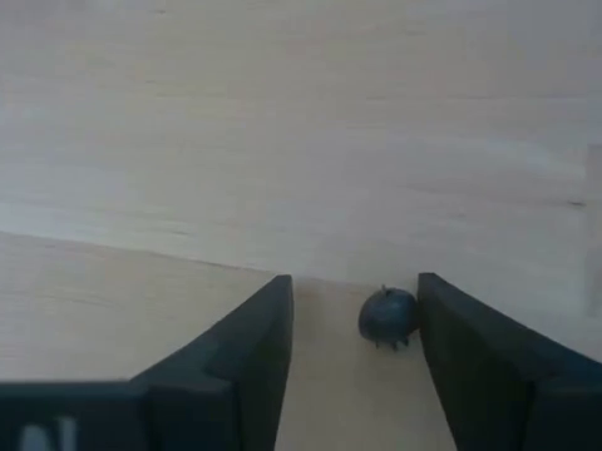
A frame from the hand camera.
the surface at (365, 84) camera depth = 11.5 cm.
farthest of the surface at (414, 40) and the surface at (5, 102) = The surface at (5, 102).
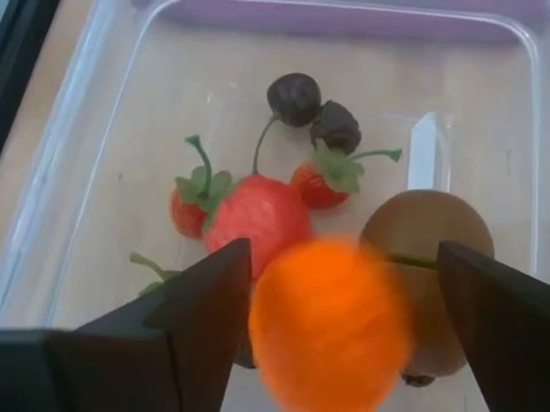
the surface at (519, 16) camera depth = 17.9 cm.
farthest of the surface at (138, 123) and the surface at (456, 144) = The surface at (138, 123).
